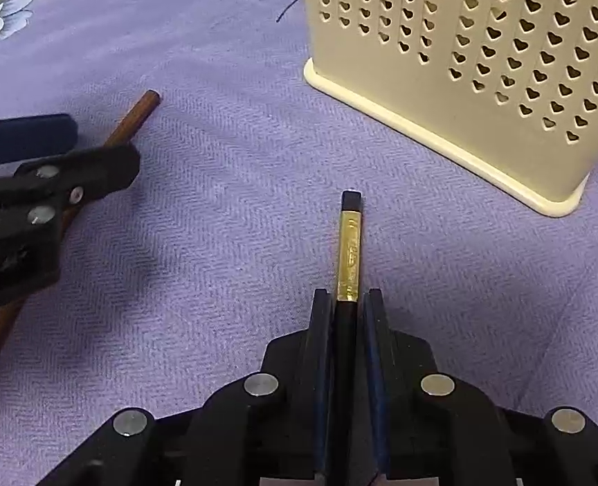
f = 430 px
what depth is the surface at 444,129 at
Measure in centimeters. 15.1 centimeters
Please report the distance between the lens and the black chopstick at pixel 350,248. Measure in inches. 5.4 inches
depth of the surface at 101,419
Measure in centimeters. 11.9 centimeters
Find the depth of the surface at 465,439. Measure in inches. 2.4 inches
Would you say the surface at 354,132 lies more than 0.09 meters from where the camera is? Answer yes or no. yes
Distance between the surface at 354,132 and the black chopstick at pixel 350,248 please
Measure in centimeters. 5.5 centimeters
